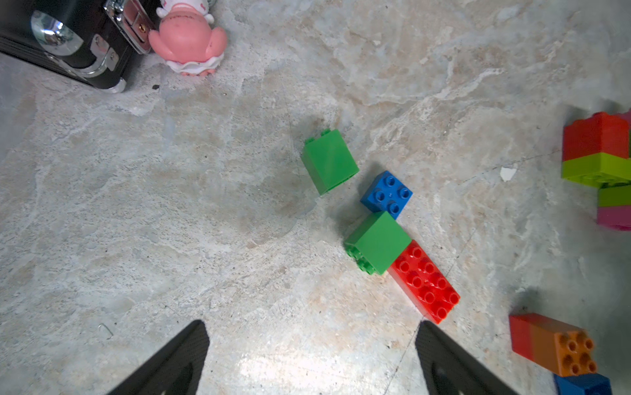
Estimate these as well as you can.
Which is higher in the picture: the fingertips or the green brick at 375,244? The green brick at 375,244 is higher in the picture.
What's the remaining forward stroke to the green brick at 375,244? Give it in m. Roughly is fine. Approximately 0.08 m.
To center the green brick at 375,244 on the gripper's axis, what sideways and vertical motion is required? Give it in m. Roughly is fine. Move the gripper 0.05 m to the right and 0.02 m down.
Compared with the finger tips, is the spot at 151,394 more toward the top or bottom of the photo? The spot at 151,394 is nearer the bottom of the photo than the finger tips.
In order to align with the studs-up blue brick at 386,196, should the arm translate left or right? Right!
